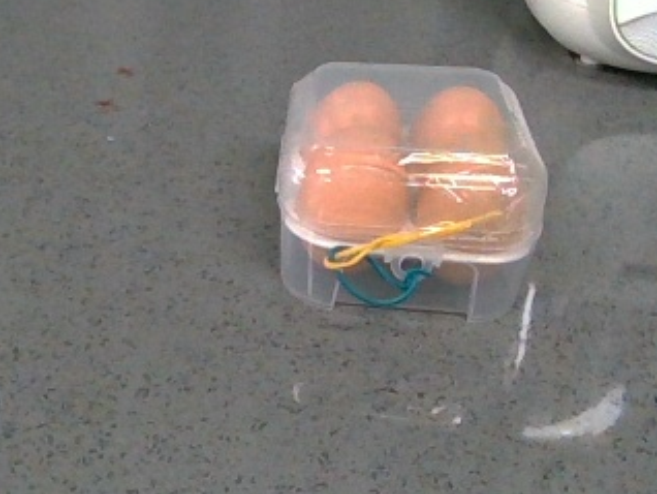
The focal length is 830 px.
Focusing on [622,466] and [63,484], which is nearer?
[63,484]

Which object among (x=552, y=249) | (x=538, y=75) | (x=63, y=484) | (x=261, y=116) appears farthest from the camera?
(x=538, y=75)

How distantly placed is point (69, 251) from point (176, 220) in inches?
1.99

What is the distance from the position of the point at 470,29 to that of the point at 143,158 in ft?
0.988

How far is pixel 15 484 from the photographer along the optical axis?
243 mm

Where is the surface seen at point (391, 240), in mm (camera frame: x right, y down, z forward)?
(22, -2, 302)

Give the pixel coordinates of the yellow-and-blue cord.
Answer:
(379, 249)

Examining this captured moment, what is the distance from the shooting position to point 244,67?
20.25 inches

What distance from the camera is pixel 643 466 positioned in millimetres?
276

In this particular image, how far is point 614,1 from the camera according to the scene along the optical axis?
0.497 m

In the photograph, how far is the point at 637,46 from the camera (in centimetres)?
50.8

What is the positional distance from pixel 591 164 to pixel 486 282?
16.0cm

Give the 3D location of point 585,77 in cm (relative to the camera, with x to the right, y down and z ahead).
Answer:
(16.5, -11.0, 54.4)

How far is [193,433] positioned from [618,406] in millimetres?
147

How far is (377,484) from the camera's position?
0.258m

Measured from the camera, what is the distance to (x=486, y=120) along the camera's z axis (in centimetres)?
33.1

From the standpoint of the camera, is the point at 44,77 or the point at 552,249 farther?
the point at 44,77

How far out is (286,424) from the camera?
0.899 feet
